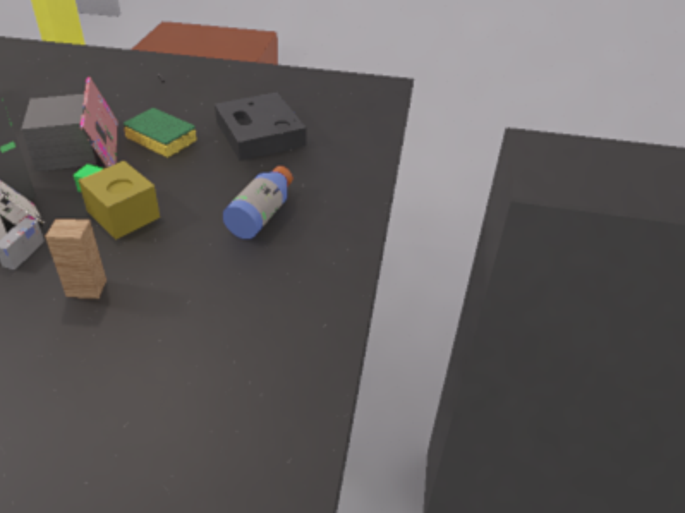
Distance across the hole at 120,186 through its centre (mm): 34
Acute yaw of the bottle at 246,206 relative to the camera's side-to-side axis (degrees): 66
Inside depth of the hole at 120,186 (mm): 5
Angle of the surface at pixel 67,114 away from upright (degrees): 90
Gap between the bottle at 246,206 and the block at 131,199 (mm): 95
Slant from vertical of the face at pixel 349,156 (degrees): 90
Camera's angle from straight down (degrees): 47
